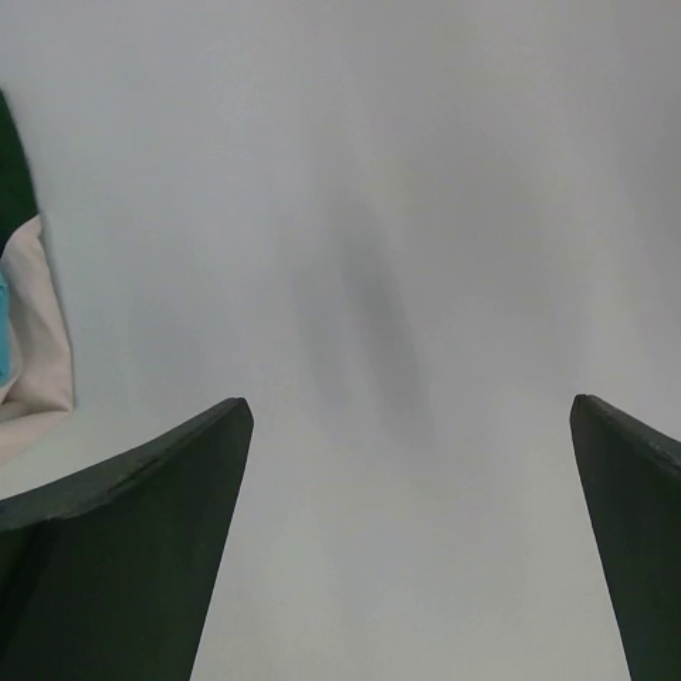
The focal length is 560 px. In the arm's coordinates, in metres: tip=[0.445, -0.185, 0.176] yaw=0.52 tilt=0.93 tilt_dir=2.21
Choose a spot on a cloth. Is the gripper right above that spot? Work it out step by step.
Cloth: at (4, 419)
Going straight down, the gripper lands at: (459, 379)
Offset right in the picture ≈ -0.264 m
Offset up in the picture ≈ -0.022 m
Picture right, in the arm's axes = (cos(yaw), sin(yaw)) = (cos(0.52), sin(0.52)) = (0.868, 0.497)
Picture up, in the arm's axes = (-sin(yaw), cos(yaw)) = (-0.497, 0.868)
Move = offset right · picture right + offset up · picture up = -0.264 · (0.868, 0.497) + (-0.022) · (-0.497, 0.868) = (-0.218, -0.150) m
Goal = tip + move = (0.445, -0.185) + (-0.218, -0.150) = (0.227, -0.335) m
Distance to move = √((-0.218)² + (-0.150)²) = 0.265 m
Lined up (within 0.02 m)? 0.265 ≥ 0.02, so no
